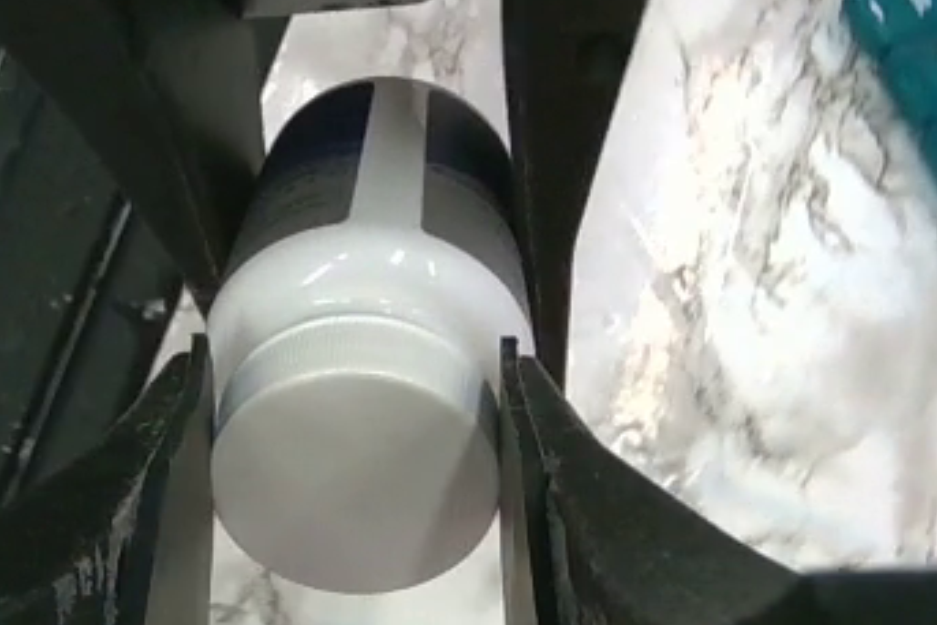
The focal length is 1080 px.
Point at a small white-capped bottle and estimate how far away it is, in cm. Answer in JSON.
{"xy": [367, 307], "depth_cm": 14.2}
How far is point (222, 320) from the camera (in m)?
0.16
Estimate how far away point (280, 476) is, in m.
0.14
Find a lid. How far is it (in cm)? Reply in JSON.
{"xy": [356, 451], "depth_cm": 13.6}
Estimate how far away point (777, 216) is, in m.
0.38
